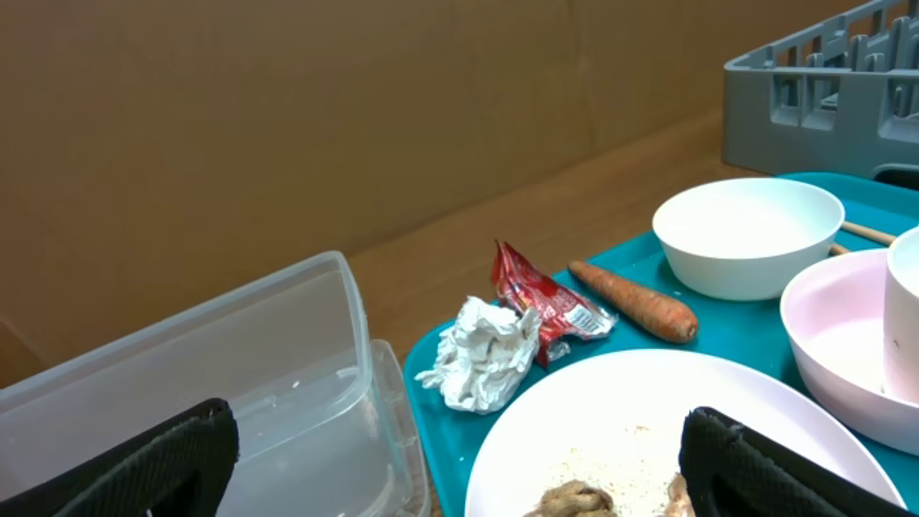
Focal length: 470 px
Should the operator aim the camera further left or right to push the plate at <623, 392> out of the frame sooner? Return JSON.
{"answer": "left"}

Does the right half of the photo contain less or more of the pale pink bowl at <834, 293> than the left half? Return JSON.
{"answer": "more"}

